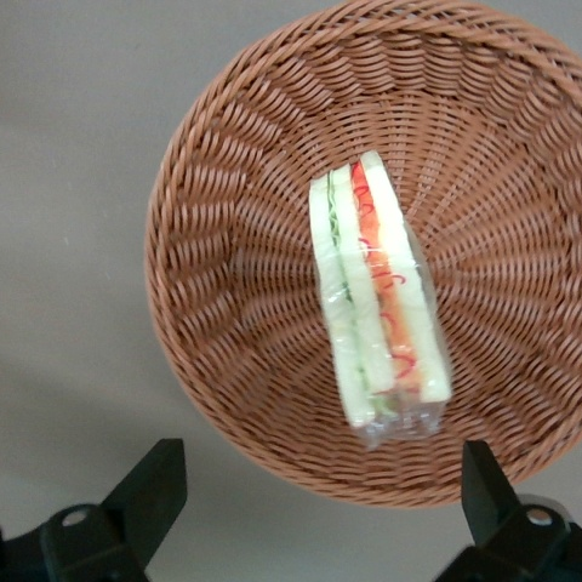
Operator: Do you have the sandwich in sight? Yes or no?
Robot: Yes
